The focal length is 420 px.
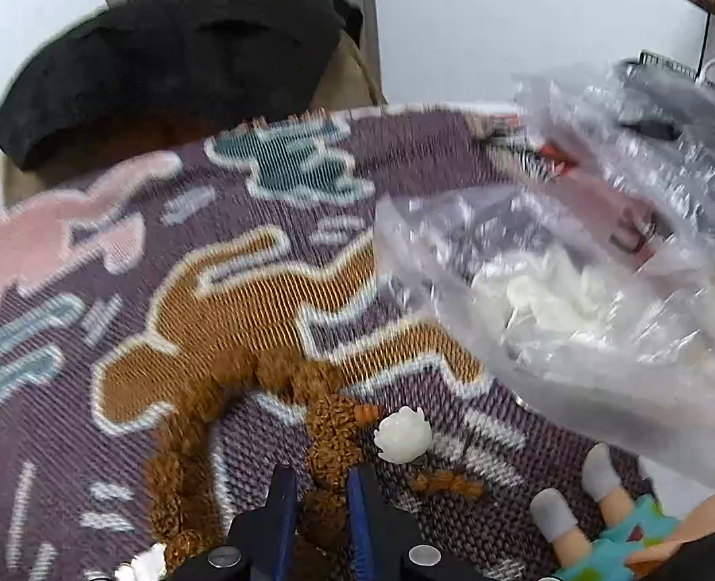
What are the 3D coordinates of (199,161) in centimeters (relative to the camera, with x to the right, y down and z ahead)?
(-11.1, -9.8, 27.8)

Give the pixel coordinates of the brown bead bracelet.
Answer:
[248,449]

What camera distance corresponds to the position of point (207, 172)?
27.5 cm

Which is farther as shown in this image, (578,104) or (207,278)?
(207,278)

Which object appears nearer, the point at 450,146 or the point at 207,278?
the point at 207,278

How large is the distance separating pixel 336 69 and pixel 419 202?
0.367 m

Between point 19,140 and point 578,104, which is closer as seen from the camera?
point 578,104

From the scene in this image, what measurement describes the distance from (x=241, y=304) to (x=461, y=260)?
0.103 meters

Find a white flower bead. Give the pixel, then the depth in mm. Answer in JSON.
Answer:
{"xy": [402, 435], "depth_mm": 130}

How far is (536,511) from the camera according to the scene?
11.2cm

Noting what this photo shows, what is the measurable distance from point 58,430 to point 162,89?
0.438 meters

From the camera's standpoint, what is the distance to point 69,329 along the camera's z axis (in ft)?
0.633

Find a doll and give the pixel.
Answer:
(671, 576)

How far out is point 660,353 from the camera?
0.095 metres

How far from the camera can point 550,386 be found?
0.356 ft

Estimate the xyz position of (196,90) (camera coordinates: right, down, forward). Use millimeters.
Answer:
(-180, -247, 428)

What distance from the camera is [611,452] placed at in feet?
0.408

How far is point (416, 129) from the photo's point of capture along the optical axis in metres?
0.295

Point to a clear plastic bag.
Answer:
[616, 287]

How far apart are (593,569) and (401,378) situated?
10.3 cm

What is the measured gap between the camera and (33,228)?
25.5 cm
